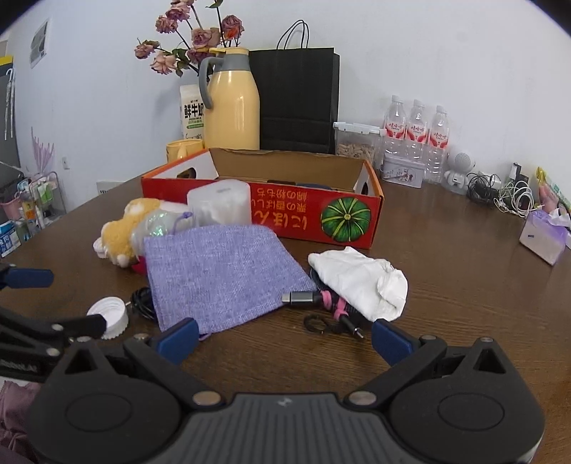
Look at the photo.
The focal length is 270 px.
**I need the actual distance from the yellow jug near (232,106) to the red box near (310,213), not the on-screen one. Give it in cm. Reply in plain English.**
In the real scene, the yellow jug near (232,106) and the red box near (310,213) are separated by 38.4 cm, point to point.

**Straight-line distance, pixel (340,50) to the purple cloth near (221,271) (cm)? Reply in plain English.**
The distance from pixel (340,50) to the purple cloth near (221,271) is 71.0 cm.

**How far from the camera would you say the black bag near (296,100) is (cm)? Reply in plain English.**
In camera coordinates, the black bag near (296,100) has a depth of 59.1 cm.

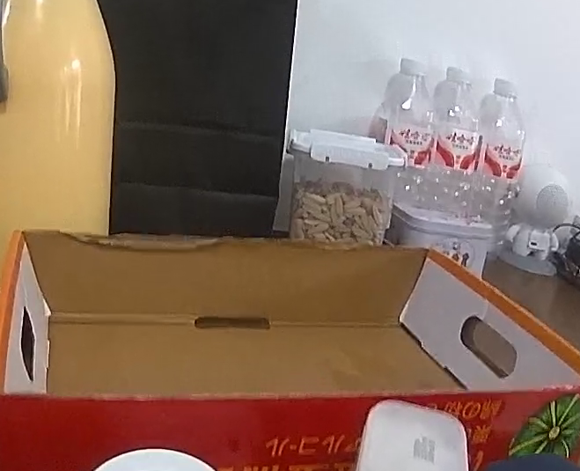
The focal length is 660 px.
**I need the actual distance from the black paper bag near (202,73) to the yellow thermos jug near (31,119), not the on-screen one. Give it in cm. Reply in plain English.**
In the real scene, the black paper bag near (202,73) and the yellow thermos jug near (31,119) are separated by 20.5 cm, point to point.

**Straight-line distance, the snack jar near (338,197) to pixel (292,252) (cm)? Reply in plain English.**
The distance from the snack jar near (338,197) to pixel (292,252) is 17.9 cm.

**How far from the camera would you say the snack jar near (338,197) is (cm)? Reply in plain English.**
In camera coordinates, the snack jar near (338,197) has a depth of 66.4 cm.

